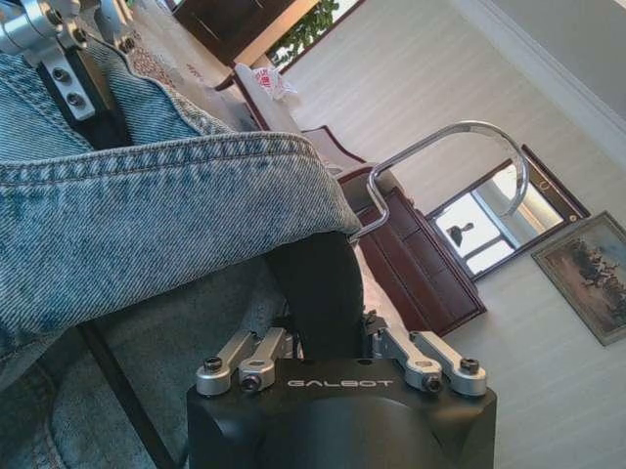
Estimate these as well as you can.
Please tell me the depth of the painting near x=586, y=275 as seen from the camera. Answer in meters. Digits only.
2.80

Guess how far the point at x=413, y=92 is from the lens. Answer in meters. Digits only.
3.60

How much depth separates the point at x=516, y=113 from the point at x=341, y=31 in meters? Digits only.
0.87

From this vantage point, how far off is the point at x=444, y=86 in meters? Digits only.
3.48

From where this photo was taken, how far away is the point at x=476, y=156 in meters? Digits only.
3.27

Find the depth of the point at x=351, y=92. Answer in meters. Digits only.
3.89

Guess how far the point at x=416, y=123 is from the lens. Answer in meters. Digits only.
3.55

